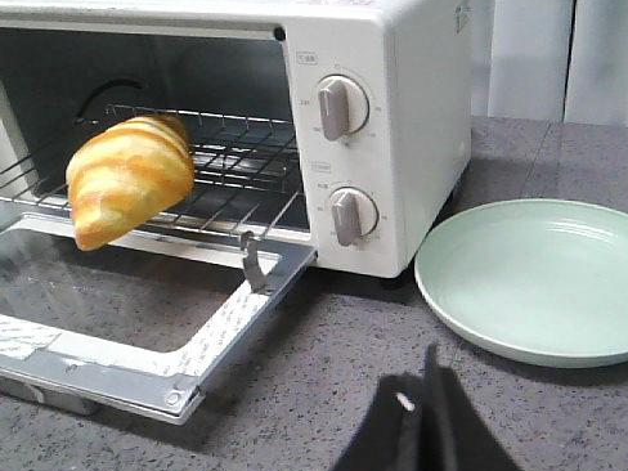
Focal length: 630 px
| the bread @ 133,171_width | 9.3 centimetres. |
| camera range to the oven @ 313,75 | 37.6 centimetres. |
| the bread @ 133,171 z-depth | 41.5 centimetres. |
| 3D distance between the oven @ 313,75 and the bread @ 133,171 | 13.9 centimetres. |
